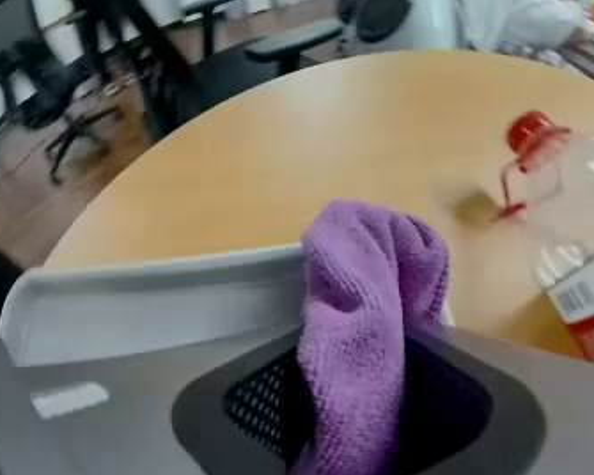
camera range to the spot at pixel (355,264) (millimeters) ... 100
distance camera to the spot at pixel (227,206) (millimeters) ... 196
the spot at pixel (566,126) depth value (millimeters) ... 175
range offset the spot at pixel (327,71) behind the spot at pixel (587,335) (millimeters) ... 199
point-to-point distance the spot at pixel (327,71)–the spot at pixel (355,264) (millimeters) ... 268
